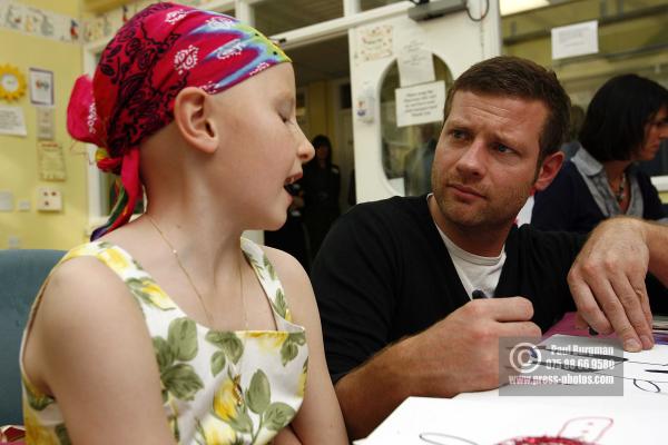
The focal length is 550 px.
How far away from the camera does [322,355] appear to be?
2.39 feet

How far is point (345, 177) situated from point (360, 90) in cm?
419

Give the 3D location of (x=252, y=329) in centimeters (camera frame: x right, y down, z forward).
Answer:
(-10, 13, 65)

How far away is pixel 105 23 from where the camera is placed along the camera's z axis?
4379 millimetres

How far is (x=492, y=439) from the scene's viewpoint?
38 centimetres

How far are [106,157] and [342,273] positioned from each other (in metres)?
0.43

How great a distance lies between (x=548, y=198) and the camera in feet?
6.46

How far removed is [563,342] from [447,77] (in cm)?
233

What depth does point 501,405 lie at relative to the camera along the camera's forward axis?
454 mm

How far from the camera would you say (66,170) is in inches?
172

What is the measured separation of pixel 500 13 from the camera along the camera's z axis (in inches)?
108

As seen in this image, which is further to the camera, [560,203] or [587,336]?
[560,203]

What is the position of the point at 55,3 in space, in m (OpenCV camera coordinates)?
(-2.17, -1.70, 4.27)

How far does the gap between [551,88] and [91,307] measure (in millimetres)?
1011

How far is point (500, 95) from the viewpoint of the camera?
3.50 ft

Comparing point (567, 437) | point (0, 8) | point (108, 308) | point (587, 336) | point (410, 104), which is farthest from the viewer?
point (0, 8)

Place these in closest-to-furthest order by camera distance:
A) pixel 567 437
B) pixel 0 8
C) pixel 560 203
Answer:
pixel 567 437 < pixel 560 203 < pixel 0 8

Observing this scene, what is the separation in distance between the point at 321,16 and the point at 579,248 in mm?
3515

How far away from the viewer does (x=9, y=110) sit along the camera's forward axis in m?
3.93

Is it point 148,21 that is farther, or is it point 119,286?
point 148,21

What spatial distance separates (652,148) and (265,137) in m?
1.91

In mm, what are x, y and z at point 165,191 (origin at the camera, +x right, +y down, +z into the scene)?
(-189, -34, 616)

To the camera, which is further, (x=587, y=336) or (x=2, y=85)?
(x=2, y=85)
